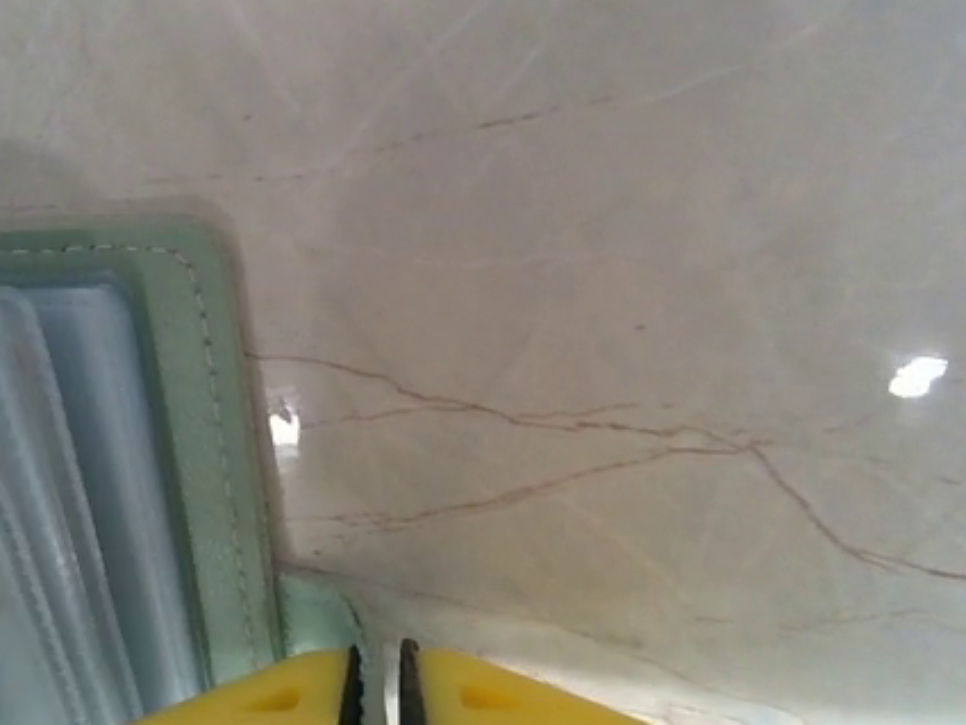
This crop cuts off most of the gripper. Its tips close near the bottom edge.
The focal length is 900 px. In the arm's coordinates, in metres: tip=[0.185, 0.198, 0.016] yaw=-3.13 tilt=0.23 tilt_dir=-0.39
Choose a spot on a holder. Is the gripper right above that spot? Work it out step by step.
Holder: pixel (182, 426)
Spot straight below the gripper: (396, 637)
Gap right in the picture ~ -0.023 m
Gap up in the picture ~ 0.026 m
Picture right, in the arm's axes = (cos(yaw), sin(yaw)) = (cos(-3.13), sin(-3.13)) = (-1.000, -0.012)
Picture up, in the arm's axes = (-sin(yaw), cos(yaw)) = (0.012, -1.000)
Move = gap right * picture right + gap up * picture up = -0.023 * (-1.000, -0.012) + 0.026 * (0.012, -1.000) = (0.023, -0.026) m
Target = tip + move = (0.185, 0.198) + (0.023, -0.026) = (0.208, 0.172) m
Distance to move = sqrt(0.023**2 + (-0.026)**2) = 0.035 m
Lined up (within 0.02 m)? 0.035 >= 0.02, so no
